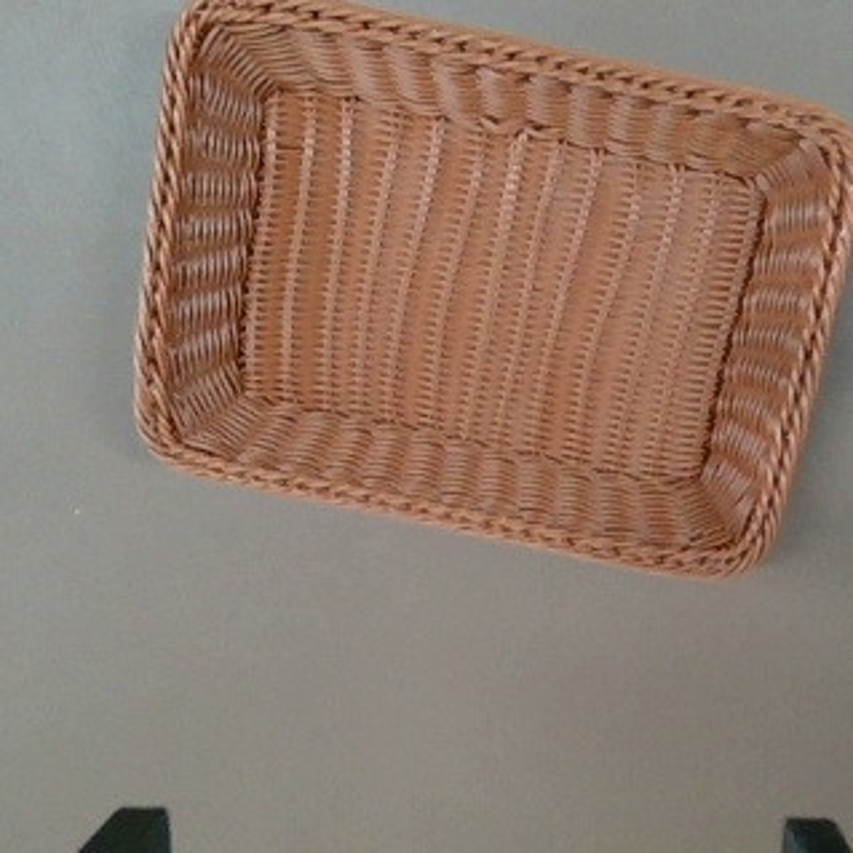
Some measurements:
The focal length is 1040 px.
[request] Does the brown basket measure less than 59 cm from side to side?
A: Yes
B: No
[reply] A
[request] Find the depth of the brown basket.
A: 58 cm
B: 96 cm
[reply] A
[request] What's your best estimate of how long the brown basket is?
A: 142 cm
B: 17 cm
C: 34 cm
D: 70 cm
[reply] C
